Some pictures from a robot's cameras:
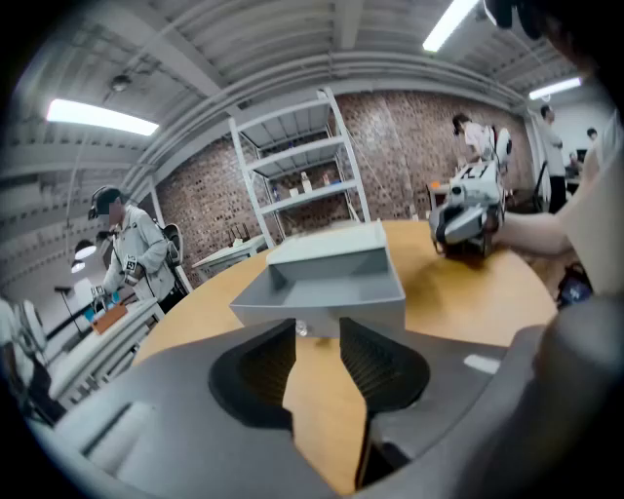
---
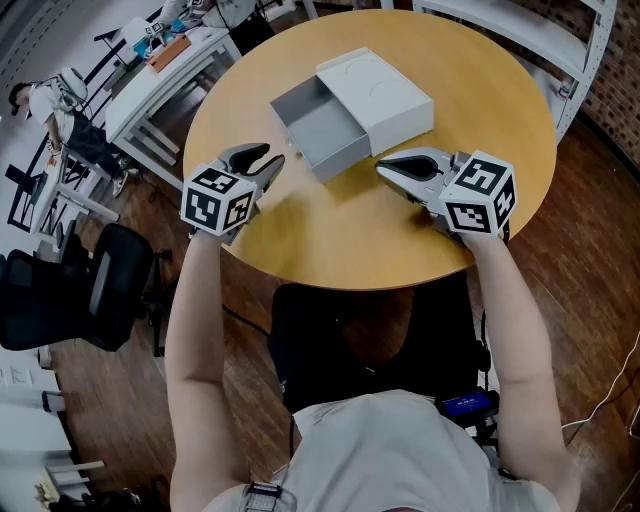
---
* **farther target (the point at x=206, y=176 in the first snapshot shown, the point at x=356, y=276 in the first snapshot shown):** The point at x=206, y=176 in the first snapshot shown
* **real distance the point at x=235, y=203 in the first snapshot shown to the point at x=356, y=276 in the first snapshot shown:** 7.1 ft
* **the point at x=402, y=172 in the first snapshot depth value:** 5.2 ft
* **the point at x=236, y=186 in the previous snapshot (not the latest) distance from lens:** 6.0 ft
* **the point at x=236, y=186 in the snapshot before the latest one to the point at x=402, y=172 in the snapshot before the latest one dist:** 7.3 ft
